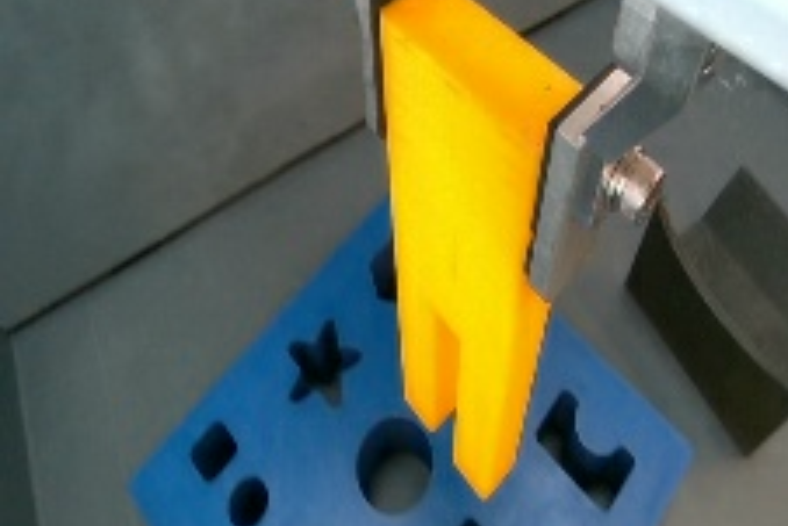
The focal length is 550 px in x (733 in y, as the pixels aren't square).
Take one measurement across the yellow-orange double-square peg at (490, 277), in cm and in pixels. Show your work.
Actual size ≈ 15.2 cm
Edges: (476, 6), (501, 482)
Size in pixels = √((501 − 476)² + (482 − 6)²) = 477 px
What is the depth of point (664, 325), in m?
0.383
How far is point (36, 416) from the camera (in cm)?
37.7
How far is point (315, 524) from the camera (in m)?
0.296
